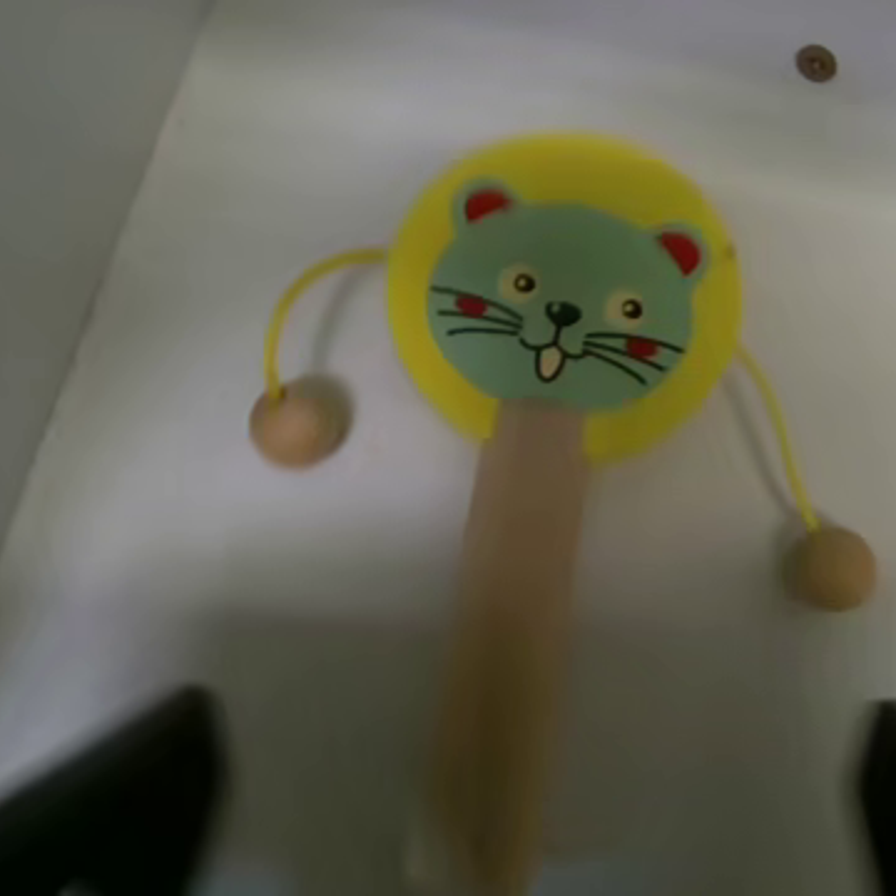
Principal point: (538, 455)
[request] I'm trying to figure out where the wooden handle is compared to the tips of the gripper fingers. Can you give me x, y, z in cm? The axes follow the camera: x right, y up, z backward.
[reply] (-0.2, 2.1, -1.1)
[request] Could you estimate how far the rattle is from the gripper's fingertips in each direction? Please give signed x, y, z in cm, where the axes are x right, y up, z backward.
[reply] (0.3, 6.0, -2.4)
